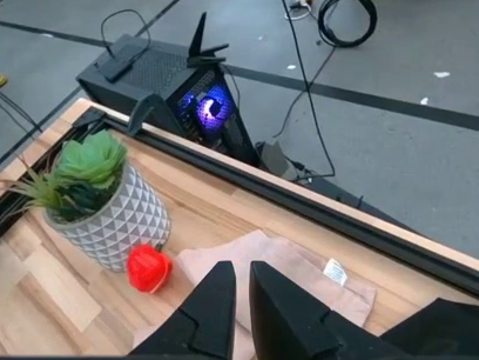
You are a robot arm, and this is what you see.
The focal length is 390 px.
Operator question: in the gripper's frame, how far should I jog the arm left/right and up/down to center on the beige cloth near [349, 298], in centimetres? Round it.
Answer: Right: 14 centimetres / down: 17 centimetres.
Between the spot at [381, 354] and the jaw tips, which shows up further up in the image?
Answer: The jaw tips.
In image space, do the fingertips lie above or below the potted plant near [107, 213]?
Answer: Below.
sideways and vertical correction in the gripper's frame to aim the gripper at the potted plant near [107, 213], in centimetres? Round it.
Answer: Left: 13 centimetres / down: 11 centimetres.
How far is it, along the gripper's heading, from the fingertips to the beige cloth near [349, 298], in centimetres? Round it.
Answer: Roughly 25 centimetres.
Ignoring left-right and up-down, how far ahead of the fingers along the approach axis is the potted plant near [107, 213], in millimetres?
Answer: Roughly 337 millimetres.
